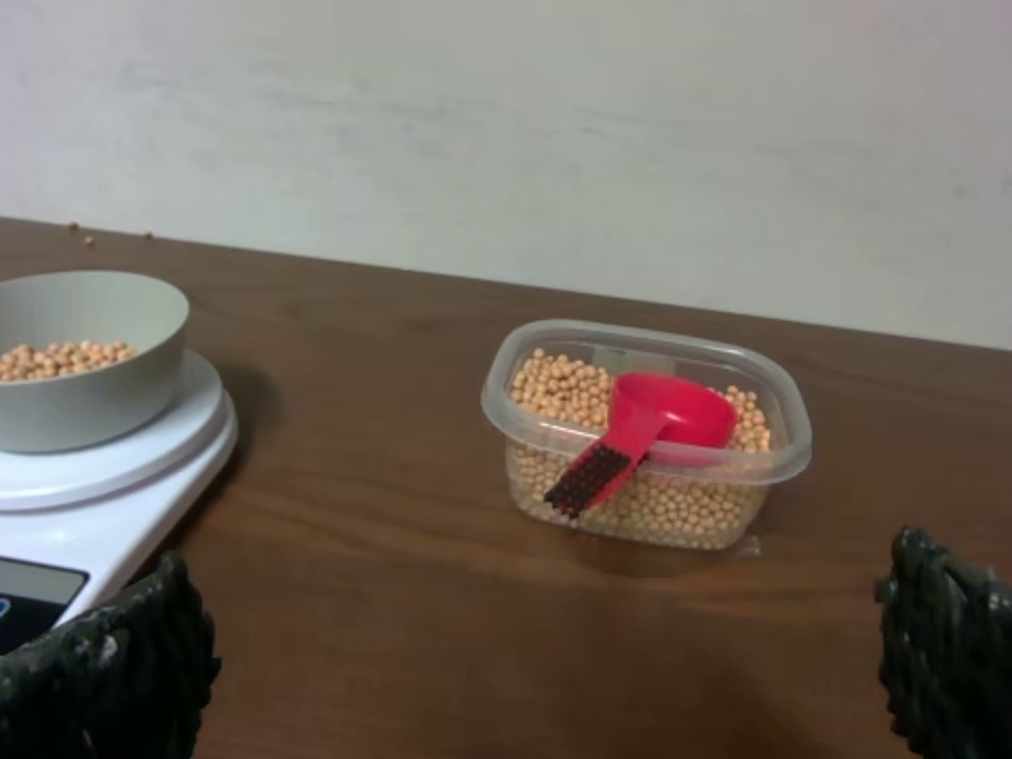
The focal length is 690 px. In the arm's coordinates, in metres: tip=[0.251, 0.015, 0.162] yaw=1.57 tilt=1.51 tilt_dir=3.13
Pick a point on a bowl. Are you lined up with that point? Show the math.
Bowl: at (64, 412)
Going straight down, the gripper lands: below the picture
Error right in the picture ≈ -0.194 m
Error up in the picture ≈ 0.184 m
Picture right, in the arm's axes = (cos(yaw), sin(yaw)) = (cos(1.57), sin(1.57)) = (0.001, 1.000)
Picture up, in the arm's axes = (-sin(yaw), cos(yaw)) = (-1.000, 0.001)
Move = error right × picture right + error up × picture up = -0.194 × (0.001, 1.000) + 0.184 × (-1.000, 0.001) = (-0.184, -0.194) m
Goal = tip + move = (0.251, 0.015) + (-0.184, -0.194) = (0.067, -0.179) m
Distance to move = √((-0.184)² + (-0.194)²) = 0.267 m
Lined up (within 0.02 m)? 0.267 ≥ 0.02, so no
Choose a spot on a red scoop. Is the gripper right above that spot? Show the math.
Red scoop: at (665, 407)
Going straight down, the gripper lands: below the picture
Error right in the picture ≈ 0.075 m
Error up in the picture ≈ 0.227 m
Picture right, in the arm's axes = (cos(yaw), sin(yaw)) = (cos(1.57), sin(1.57)) = (0.001, 1.000)
Picture up, in the arm's axes = (-sin(yaw), cos(yaw)) = (-1.000, 0.001)
Move = error right × picture right + error up × picture up = 0.075 × (0.001, 1.000) + 0.227 × (-1.000, 0.001) = (-0.227, 0.075) m
Goal = tip + move = (0.251, 0.015) + (-0.227, 0.075) = (0.024, 0.090) m
Distance to move = √((-0.227)² + 0.075²) = 0.239 m
Lined up (within 0.02 m)? 0.239 ≥ 0.02, so no
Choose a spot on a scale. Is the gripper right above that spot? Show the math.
Scale: at (9, 536)
Going straight down, the gripper lands: below the picture
Error right in the picture ≈ -0.213 m
Error up in the picture ≈ 0.157 m
Picture right, in the arm's axes = (cos(yaw), sin(yaw)) = (cos(1.57), sin(1.57)) = (0.001, 1.000)
Picture up, in the arm's axes = (-sin(yaw), cos(yaw)) = (-1.000, 0.001)
Move = error right × picture right + error up × picture up = -0.213 × (0.001, 1.000) + 0.157 × (-1.000, 0.001) = (-0.157, -0.213) m
Goal = tip + move = (0.251, 0.015) + (-0.157, -0.213) = (0.094, -0.198) m
Distance to move = √((-0.157)² + (-0.213)²) = 0.265 m
Lined up (within 0.02 m)? 0.265 ≥ 0.02, so no
